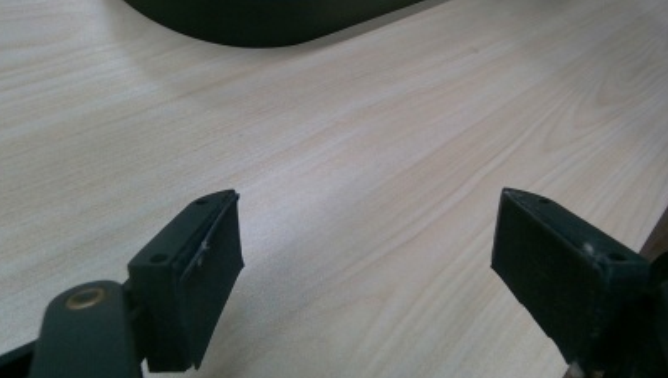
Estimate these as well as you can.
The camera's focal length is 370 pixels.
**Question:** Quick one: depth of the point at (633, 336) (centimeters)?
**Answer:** 6.5 centimeters.

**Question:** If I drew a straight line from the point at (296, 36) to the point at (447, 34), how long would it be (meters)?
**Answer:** 0.112 meters.

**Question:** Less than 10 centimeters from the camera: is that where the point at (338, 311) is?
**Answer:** No.

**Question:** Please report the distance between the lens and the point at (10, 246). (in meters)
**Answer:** 0.117 meters.

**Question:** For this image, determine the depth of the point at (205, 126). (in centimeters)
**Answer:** 15.9 centimeters.

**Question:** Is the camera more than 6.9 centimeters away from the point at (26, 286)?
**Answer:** Yes.

